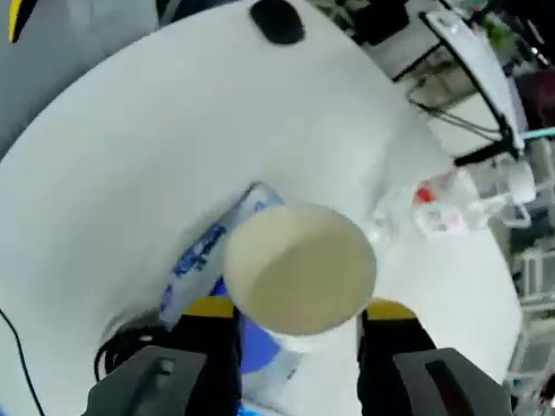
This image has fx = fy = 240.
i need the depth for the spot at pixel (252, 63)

Approx. 0.243 m

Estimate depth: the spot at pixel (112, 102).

Approx. 0.179 m

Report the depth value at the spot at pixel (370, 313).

Approx. 0.088 m

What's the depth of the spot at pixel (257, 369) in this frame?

Approx. 0.170 m

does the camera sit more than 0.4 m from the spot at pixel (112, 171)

No

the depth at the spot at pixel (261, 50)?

Approx. 0.252 m

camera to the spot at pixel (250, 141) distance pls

Approx. 0.224 m

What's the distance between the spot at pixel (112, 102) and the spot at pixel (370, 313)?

Approx. 0.266 m

